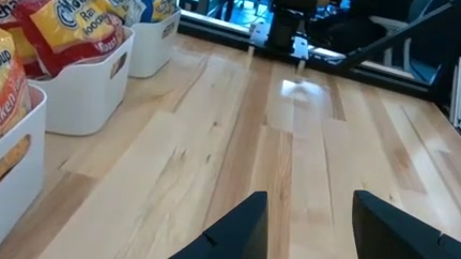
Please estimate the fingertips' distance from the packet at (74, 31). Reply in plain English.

Straight-line range from the fingertips to the packet at (74, 31): 0.313 meters.

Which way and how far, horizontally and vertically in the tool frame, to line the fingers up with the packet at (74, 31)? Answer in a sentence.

It's 0.199 meters to the left and 0.047 meters up in the gripper's frame.

